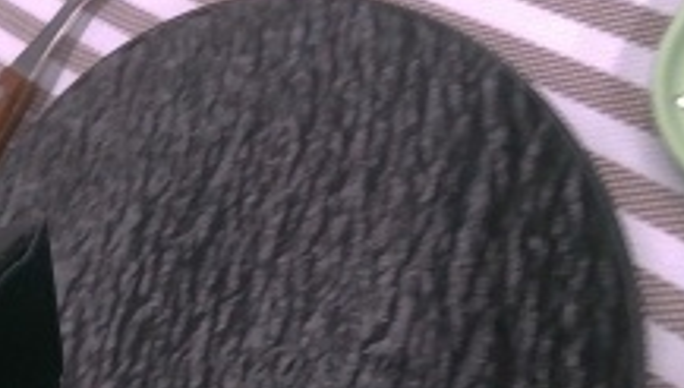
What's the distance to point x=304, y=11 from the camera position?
21.0 centimetres.
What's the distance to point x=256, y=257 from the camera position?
20.6 centimetres.
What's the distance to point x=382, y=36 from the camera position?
20.0 centimetres.
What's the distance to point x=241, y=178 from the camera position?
21.2 centimetres.
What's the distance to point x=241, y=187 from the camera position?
21.1 centimetres.
